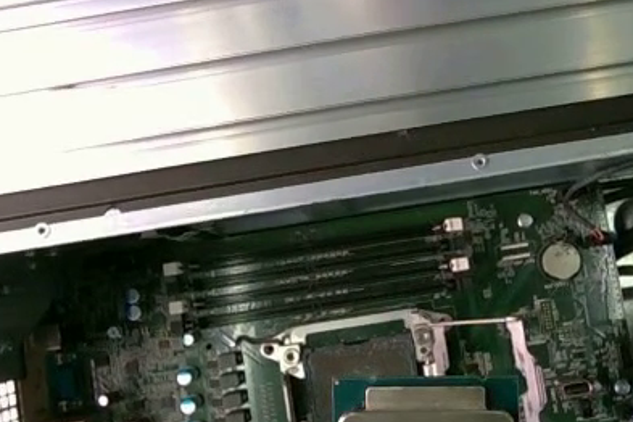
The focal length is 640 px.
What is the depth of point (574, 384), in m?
0.333
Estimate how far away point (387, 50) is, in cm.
37.8
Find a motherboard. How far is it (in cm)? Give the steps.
Position in the image: (208, 340)
Edges: (55, 411), (628, 347)
Span in pixels = sqrt((628 - 55)^2 + (411 - 347)^2) = 577 px
True span ≈ 30.1 cm
Distance = focal length * true span / span in pixels = 640 * 30.1 / 577 = 33.4 cm
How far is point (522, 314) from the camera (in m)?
0.339
